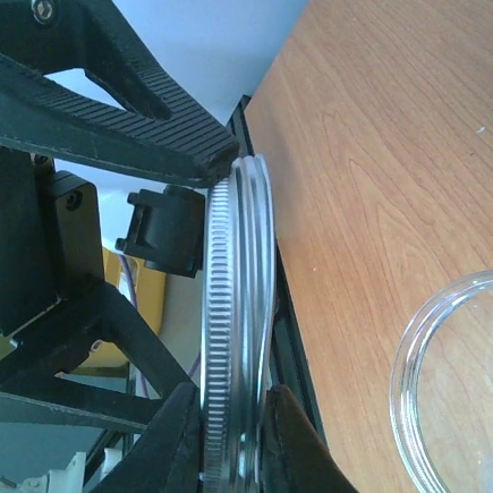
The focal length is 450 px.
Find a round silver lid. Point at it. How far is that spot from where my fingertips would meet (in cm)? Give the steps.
Where the fingertips would meet: pixel (236, 409), depth: about 9.5 cm
Round silver lid: pixel (239, 253), depth: about 7.9 cm
Ahead = object depth - fingertip depth = 7.9 - 9.5 = -1.6 cm
Right of the fingertips: about 0.0 cm
Down from the fingertips: about -3.4 cm
Straight-line distance = sqrt(ahead^2 + right^2 + down^2) = sqrt((-1.6)^2 + 0.0^2 + (-3.4)^2) = 3.8 cm
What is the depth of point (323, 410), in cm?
34.6
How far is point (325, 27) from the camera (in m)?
0.495
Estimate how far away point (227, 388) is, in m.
0.076
